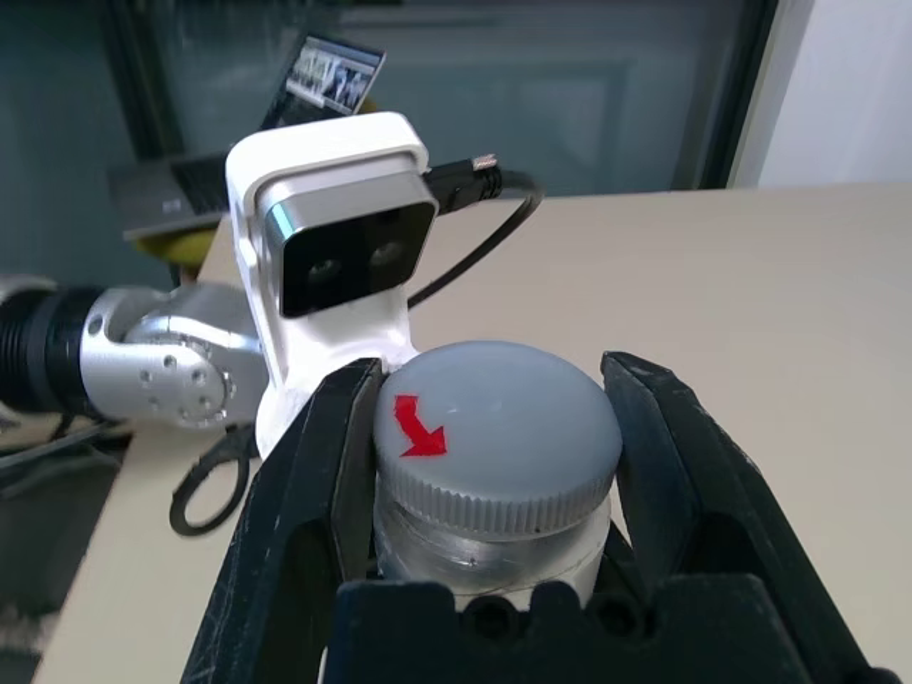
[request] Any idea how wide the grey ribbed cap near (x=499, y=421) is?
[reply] 4.6 cm
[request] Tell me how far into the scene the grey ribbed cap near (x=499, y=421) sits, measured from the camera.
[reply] 10.8 cm
